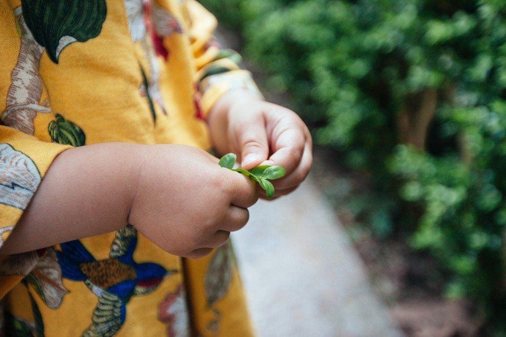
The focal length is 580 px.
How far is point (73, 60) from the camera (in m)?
0.318
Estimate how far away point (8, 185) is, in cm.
28.2
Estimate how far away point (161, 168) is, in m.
0.306
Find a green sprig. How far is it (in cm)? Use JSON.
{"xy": [256, 173], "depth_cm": 33.2}
